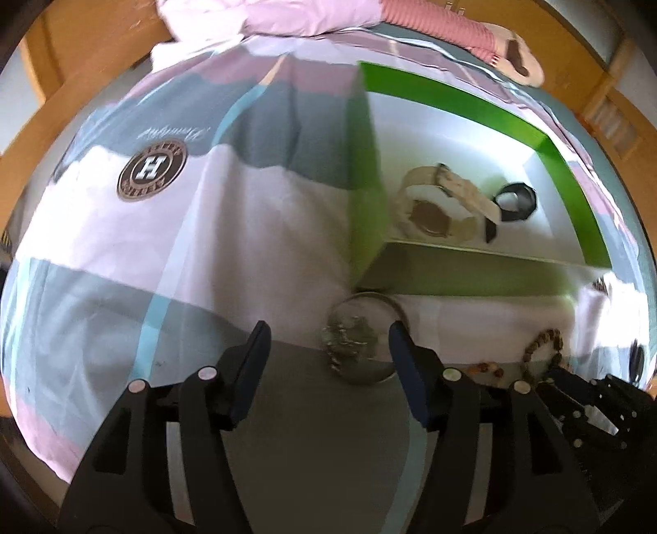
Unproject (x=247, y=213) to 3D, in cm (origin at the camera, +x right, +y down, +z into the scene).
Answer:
(-5.9, -3.5, 17.6)

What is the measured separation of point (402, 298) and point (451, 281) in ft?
0.119

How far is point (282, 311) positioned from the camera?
0.152 m

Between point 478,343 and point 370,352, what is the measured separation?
8.7cm

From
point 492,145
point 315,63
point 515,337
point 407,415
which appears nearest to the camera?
point 407,415

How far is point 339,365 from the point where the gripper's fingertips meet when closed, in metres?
0.031

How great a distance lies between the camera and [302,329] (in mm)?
149

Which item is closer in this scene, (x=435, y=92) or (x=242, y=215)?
(x=242, y=215)

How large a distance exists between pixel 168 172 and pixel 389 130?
0.226 m

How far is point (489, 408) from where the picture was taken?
0.197ft

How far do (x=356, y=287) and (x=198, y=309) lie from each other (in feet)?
0.313

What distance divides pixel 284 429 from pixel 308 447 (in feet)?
0.060

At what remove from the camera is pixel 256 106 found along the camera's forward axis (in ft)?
0.755

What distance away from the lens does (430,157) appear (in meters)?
0.231

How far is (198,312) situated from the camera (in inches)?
4.95

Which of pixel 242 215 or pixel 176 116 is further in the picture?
pixel 176 116

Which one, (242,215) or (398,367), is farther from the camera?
(242,215)

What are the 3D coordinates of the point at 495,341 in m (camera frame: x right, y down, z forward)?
(0.131, 0.063, 0.159)

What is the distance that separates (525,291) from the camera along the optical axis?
166 mm

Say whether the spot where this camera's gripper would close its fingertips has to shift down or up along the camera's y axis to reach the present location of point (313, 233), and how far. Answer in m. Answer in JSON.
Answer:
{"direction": "up", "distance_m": 0.054}

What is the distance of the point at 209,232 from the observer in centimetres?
15.0

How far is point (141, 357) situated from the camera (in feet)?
0.406

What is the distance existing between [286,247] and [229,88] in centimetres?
24.0

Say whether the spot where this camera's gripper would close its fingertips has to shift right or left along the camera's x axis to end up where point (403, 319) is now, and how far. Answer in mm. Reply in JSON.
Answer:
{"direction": "right", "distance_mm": 50}

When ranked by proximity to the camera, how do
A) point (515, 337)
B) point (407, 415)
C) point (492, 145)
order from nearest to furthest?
point (407, 415)
point (515, 337)
point (492, 145)

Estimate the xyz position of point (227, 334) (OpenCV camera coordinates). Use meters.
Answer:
(-0.057, 0.041, 0.130)

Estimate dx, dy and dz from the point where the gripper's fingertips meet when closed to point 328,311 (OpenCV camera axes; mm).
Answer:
(0, -3, 25)
